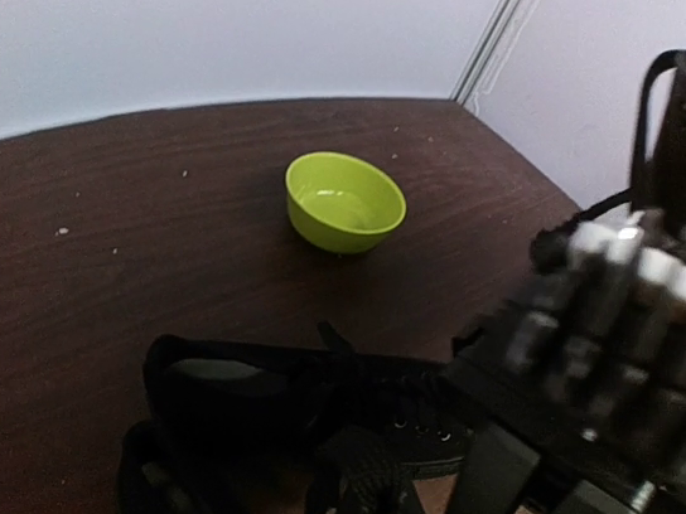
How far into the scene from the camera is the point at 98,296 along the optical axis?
0.935 feet

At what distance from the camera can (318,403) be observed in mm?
211

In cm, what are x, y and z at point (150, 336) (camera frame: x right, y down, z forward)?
(-13.7, 5.6, 27.9)

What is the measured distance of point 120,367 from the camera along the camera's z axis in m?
0.255

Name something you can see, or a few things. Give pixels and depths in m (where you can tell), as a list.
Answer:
- black lace strand (312, 493)
- green bowl (344, 200): 0.426 m

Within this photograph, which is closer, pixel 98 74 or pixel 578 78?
pixel 98 74

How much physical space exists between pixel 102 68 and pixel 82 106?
5.3 cm

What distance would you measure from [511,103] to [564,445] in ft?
2.827

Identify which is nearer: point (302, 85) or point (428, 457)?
point (428, 457)

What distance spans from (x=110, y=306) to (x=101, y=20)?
0.326 metres

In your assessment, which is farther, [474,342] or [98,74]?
[98,74]

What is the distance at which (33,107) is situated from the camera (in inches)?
15.25

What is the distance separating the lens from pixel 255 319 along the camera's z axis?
31.8 centimetres

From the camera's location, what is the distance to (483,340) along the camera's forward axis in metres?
0.119

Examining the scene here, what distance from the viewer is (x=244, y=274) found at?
34.5cm

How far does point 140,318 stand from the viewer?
28.5cm

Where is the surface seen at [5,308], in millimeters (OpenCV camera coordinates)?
(-253, 35, 248)

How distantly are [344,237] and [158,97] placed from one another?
13.28 inches
